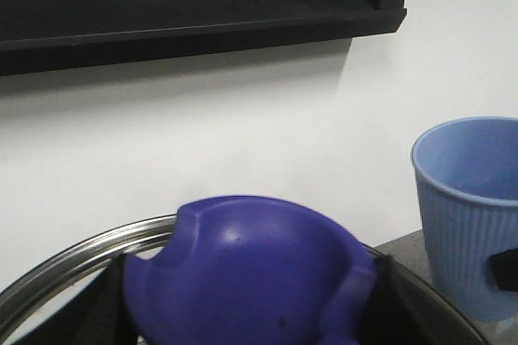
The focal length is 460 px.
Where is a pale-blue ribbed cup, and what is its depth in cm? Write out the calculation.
Location: (483, 167)
Endpoints: (481, 117), (481, 319)
Span in the image = 319 - 117 = 202 px
Real span: about 12.3 cm
Depth = focal length * real span / span in the image = 460 * 12.3 / 202 = 28.0 cm
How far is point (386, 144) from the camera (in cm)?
59.3
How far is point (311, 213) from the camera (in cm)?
14.0
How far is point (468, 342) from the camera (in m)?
0.079
